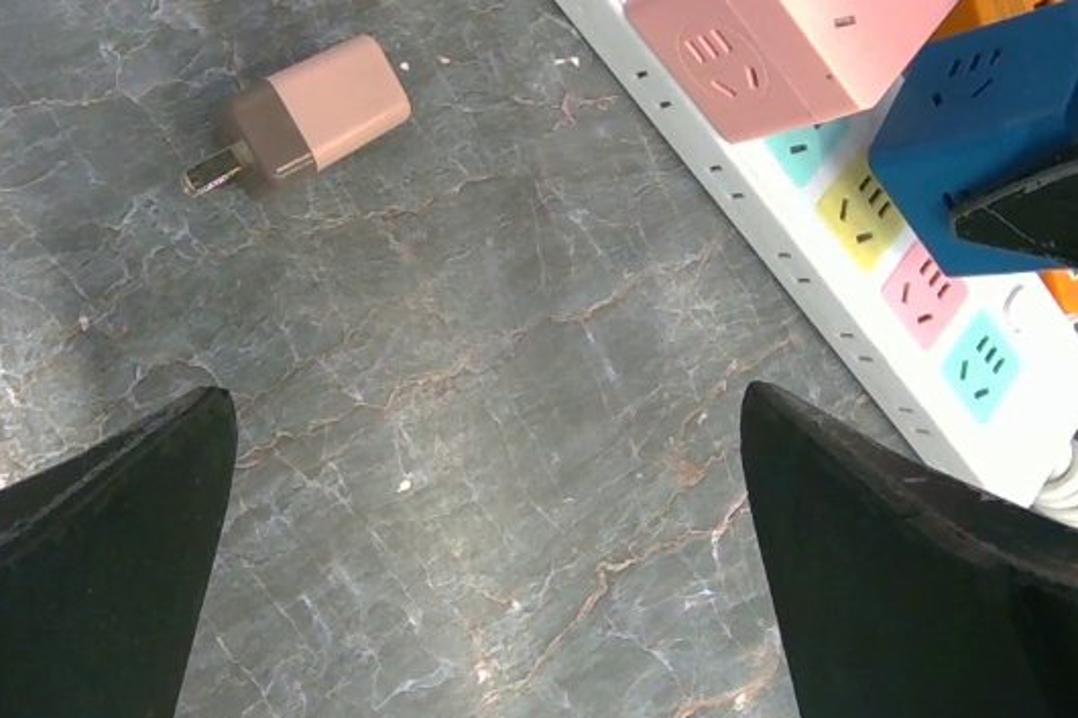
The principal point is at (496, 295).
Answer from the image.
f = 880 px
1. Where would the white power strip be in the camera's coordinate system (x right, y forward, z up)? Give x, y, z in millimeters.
178, 332, -22
